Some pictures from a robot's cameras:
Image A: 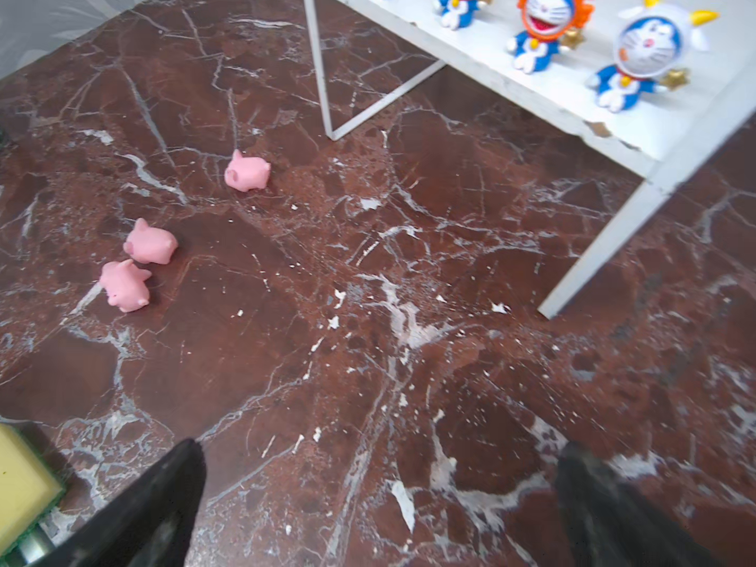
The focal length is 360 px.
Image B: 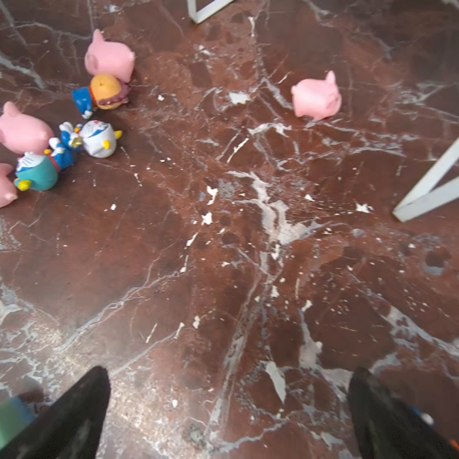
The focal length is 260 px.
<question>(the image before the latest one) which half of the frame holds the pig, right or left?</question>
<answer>left</answer>
